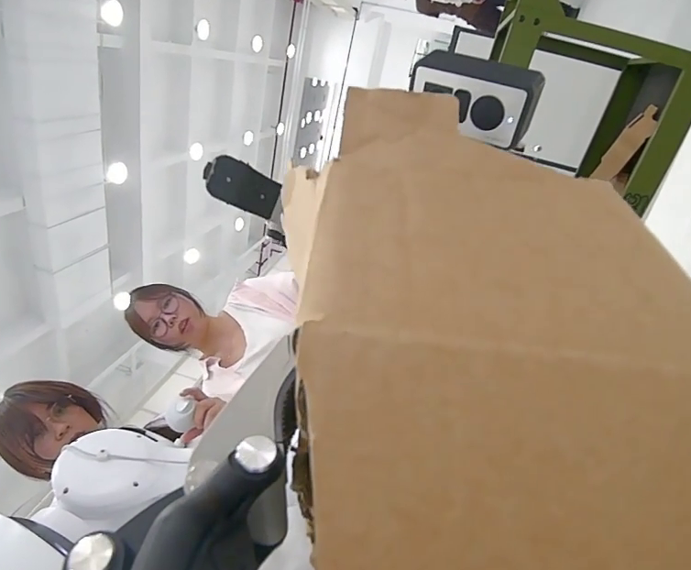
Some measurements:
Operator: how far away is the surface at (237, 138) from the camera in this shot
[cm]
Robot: 643.5
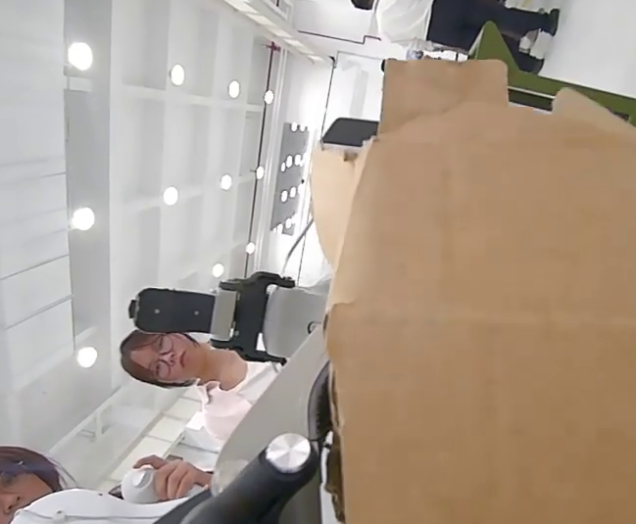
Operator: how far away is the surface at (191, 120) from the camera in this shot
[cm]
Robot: 616.0
